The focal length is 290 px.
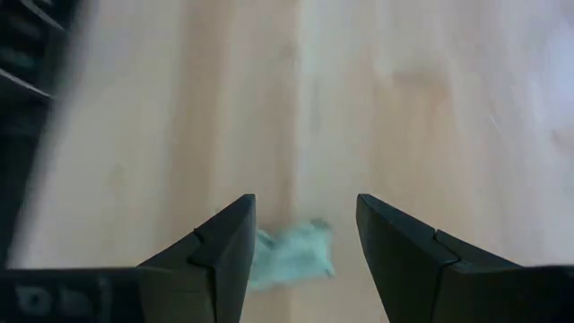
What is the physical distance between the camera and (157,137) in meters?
0.17

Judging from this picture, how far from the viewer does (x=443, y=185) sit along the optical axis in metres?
0.16

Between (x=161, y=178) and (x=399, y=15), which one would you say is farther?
(x=399, y=15)

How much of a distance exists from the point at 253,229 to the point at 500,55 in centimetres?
18.7

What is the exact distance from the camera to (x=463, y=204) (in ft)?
0.50

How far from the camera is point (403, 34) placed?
0.608 feet

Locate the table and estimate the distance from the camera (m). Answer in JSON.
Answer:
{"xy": [404, 107], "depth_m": 0.170}

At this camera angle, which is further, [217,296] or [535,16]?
[535,16]

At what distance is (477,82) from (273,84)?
122mm

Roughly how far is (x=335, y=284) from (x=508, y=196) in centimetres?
10.2

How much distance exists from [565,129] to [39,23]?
11.60 inches

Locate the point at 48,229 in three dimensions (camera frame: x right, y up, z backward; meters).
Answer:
(-0.129, -0.038, -0.158)

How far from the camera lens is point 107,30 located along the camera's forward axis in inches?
7.69

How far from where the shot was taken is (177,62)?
18.5 centimetres

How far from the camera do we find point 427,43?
18.3 centimetres

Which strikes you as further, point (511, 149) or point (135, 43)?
point (135, 43)

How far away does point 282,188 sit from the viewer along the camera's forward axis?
0.521 feet

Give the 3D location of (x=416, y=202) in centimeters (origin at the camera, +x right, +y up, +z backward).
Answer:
(6.9, -2.2, -15.4)
